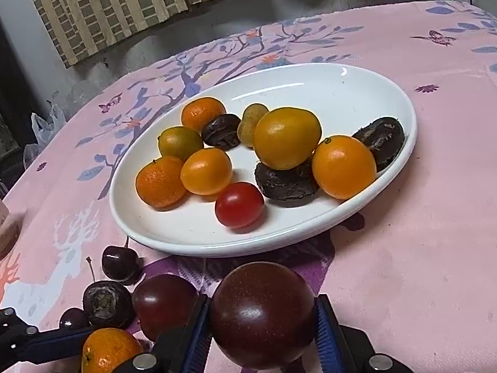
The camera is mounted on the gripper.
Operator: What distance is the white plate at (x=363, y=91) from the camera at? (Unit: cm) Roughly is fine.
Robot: 26 cm
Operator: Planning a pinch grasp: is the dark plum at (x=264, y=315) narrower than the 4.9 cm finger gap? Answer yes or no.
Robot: yes
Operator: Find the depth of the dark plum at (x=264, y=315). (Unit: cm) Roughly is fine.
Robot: 10 cm
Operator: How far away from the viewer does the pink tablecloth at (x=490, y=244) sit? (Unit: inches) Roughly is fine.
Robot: 6 in
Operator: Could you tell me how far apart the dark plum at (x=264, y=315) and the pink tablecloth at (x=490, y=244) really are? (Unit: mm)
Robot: 136 mm
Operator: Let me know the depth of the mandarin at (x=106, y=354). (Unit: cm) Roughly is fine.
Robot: 14 cm
